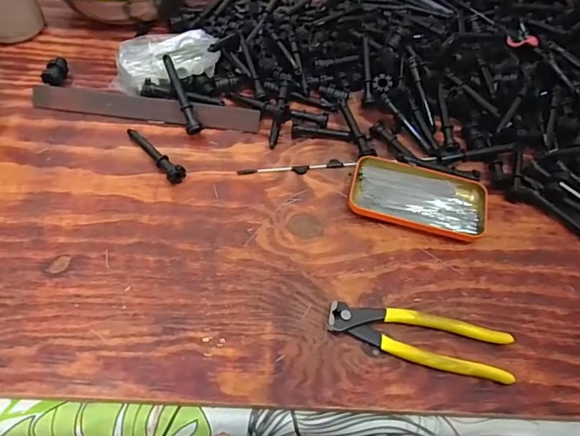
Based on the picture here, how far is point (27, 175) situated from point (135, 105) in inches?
5.78

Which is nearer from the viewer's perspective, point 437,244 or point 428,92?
point 437,244

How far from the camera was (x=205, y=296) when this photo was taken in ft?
1.447

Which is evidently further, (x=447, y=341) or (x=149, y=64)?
(x=149, y=64)

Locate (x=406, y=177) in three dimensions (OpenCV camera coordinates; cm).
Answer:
(13.1, -4.5, 52.9)

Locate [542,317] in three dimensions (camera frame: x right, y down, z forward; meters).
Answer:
(0.248, 0.097, 0.460)

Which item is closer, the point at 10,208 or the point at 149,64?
the point at 10,208

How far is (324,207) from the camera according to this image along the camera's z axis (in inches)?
20.14

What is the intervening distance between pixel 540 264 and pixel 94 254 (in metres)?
0.460

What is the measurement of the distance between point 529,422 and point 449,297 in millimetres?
126

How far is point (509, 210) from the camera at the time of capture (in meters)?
0.537

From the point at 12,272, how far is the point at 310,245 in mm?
286

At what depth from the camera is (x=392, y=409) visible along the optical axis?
40.1cm

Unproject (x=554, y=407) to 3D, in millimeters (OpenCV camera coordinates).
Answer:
(233, 167, 413)

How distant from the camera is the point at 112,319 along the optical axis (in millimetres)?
421

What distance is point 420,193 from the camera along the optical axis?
52.3 cm

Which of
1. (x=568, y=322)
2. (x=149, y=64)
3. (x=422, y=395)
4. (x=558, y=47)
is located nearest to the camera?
(x=422, y=395)

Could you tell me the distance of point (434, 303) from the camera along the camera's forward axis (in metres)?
0.457

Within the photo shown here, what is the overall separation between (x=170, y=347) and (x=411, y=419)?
0.726ft

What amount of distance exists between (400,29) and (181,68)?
0.308 m

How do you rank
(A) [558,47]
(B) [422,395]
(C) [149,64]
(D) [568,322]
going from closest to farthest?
(B) [422,395], (D) [568,322], (C) [149,64], (A) [558,47]

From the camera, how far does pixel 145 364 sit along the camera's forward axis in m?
0.402

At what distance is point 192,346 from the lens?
1.360ft
